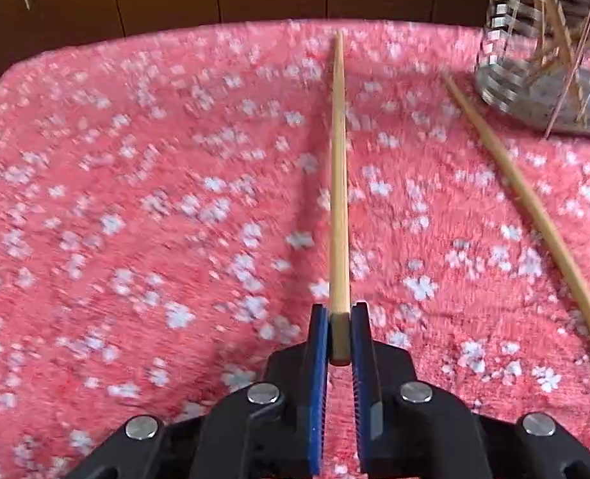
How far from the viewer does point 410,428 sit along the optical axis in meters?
0.07

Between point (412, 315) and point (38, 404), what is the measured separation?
0.15 meters

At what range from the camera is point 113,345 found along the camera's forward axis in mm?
134

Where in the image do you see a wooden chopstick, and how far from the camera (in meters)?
[339, 172], 0.163 meters

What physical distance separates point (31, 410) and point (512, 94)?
29.4 centimetres

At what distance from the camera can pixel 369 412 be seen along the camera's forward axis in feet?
0.23

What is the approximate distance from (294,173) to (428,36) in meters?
0.20

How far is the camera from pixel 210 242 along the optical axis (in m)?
0.16

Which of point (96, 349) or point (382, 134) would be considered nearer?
point (96, 349)

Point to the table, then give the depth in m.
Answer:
(54, 249), 0.164 m

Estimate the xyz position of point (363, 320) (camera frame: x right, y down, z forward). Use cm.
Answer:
(1.8, 2.2, 10.5)

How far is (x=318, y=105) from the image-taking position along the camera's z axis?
219 mm

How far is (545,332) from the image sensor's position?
12.6cm

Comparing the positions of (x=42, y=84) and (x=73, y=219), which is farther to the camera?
(x=42, y=84)

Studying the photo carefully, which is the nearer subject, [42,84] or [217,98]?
[217,98]

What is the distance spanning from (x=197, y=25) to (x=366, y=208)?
1.30 m

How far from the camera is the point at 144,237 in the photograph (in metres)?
0.17

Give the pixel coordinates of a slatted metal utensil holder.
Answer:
(585,57)

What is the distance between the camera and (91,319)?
0.464ft

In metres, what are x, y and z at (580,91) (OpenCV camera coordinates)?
(0.169, -0.088, 0.179)
